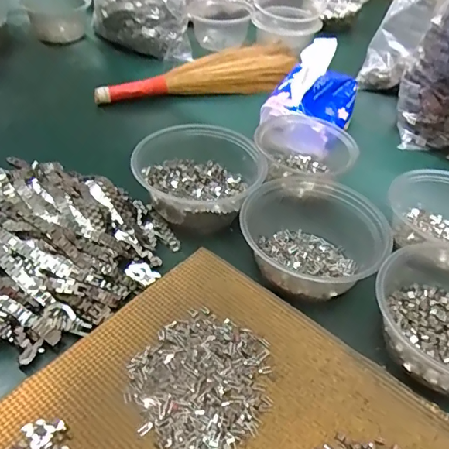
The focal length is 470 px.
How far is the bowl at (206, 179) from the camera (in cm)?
50.0
